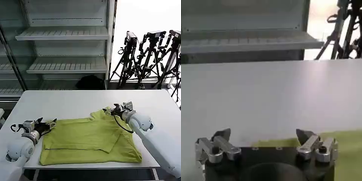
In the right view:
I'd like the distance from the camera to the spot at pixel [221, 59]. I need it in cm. 120.5cm
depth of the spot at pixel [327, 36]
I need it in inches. 50.7in
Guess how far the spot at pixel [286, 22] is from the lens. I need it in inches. 47.6in
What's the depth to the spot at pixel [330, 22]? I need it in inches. 47.3in
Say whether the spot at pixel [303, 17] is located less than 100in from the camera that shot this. yes
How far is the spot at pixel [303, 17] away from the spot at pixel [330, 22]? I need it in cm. 19.7cm
